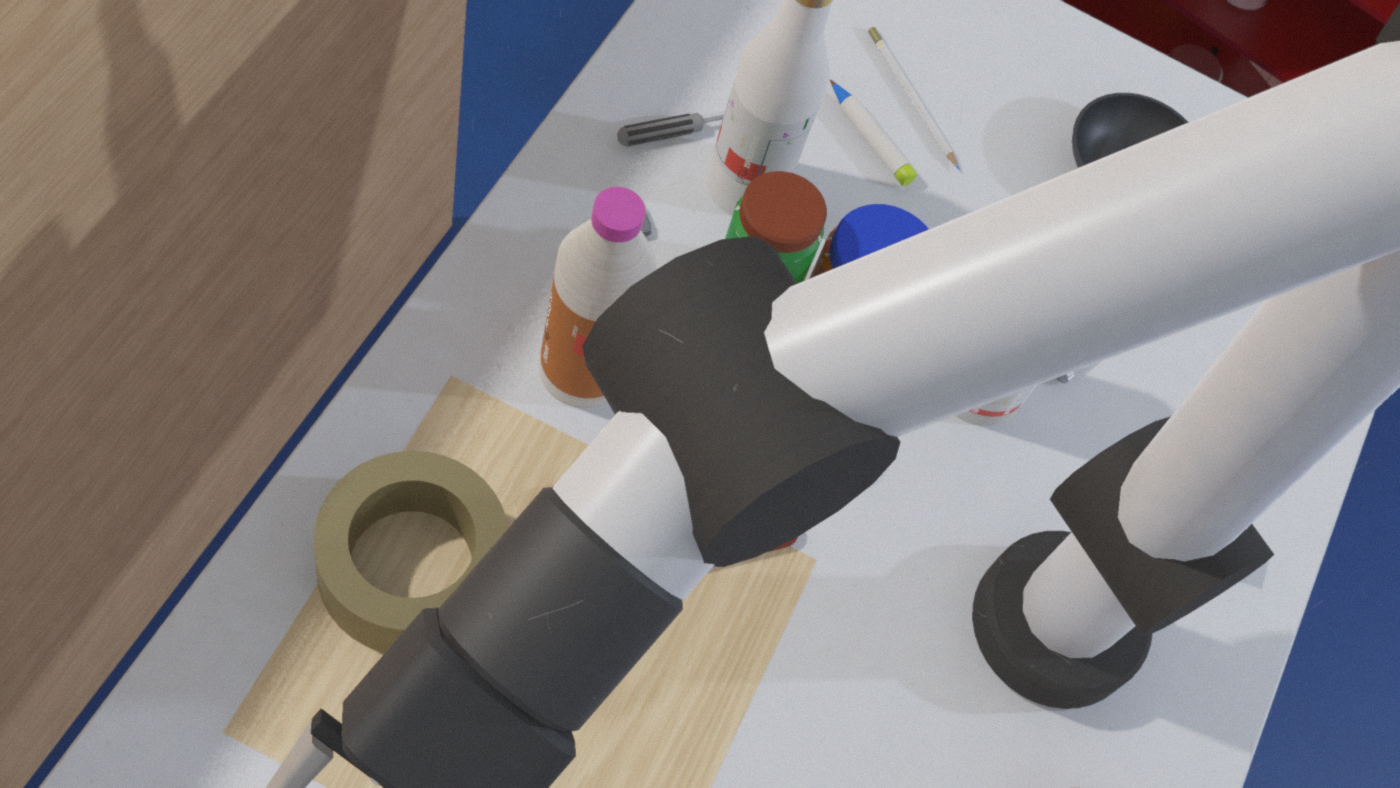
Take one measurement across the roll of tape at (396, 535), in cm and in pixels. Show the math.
Real size ≈ 12.0 cm
Edge pixels: (329, 613), (460, 462)
Size in pixels = √((460 − 329)² + (613 − 462)²) = 200 px
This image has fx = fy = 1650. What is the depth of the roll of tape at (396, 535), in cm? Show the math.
Depth = focal length × real size / size in pixels = 1650 × 12.0 / 200 = 99.0 cm
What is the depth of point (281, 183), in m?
1.536
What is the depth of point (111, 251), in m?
1.290
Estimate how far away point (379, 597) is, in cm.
97.0
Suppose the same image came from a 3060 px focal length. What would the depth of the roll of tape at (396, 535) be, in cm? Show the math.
Depth = focal length × real size / size in pixels = 3060 × 12.0 / 200 = 183.6 cm
